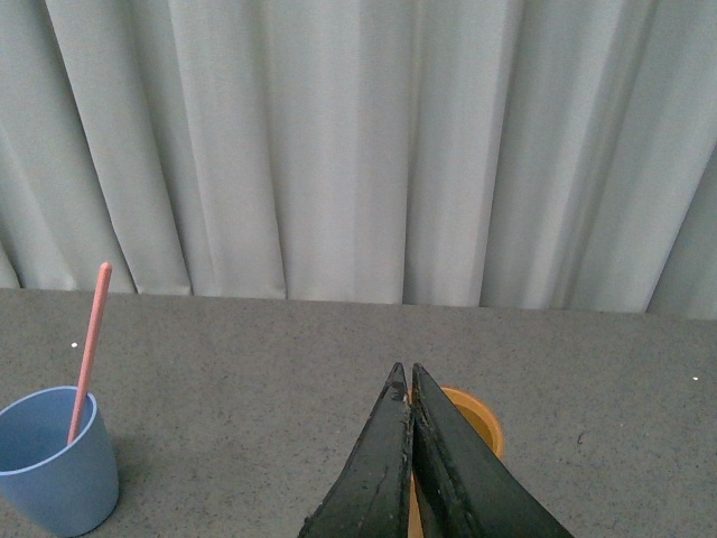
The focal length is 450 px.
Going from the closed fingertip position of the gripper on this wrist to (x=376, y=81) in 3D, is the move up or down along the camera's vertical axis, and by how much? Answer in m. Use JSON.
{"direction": "up", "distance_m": 0.234}

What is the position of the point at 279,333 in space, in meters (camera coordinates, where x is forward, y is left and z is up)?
(0.584, 0.104, -0.077)

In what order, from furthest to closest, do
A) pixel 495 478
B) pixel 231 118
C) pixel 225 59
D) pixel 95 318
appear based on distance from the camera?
pixel 231 118
pixel 225 59
pixel 95 318
pixel 495 478

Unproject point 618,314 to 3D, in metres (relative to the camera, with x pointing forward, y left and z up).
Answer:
(0.625, -0.367, -0.056)

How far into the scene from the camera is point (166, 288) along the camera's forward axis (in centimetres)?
65.5

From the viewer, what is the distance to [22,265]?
0.67m

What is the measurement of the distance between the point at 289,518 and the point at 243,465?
0.07 meters

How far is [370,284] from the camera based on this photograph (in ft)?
2.07

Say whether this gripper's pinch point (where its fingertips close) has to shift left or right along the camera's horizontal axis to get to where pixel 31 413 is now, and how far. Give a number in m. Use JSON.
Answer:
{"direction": "left", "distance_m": 0.268}

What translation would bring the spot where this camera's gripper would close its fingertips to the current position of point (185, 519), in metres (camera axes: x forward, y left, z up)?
(0.270, 0.154, -0.183)

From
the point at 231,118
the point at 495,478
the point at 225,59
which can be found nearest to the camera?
the point at 495,478

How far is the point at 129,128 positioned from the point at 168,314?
246 millimetres

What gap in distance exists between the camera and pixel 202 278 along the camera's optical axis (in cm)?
65.3

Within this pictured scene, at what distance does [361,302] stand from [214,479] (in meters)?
0.31

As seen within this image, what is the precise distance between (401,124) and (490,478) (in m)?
0.50

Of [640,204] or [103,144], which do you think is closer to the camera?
[103,144]

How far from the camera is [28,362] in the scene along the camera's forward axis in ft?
1.76

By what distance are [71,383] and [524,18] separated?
0.65m

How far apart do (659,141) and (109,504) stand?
69.7 centimetres

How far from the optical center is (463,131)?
53.0 centimetres

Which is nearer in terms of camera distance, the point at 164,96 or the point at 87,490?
the point at 87,490

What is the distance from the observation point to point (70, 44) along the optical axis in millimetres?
469

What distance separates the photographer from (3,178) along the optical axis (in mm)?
592

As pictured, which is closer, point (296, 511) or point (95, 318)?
point (95, 318)

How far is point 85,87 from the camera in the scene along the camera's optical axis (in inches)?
19.34

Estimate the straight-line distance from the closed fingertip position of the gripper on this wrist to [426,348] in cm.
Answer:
47.3

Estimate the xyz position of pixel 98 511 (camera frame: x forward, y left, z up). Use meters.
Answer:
(0.353, 0.209, -0.190)
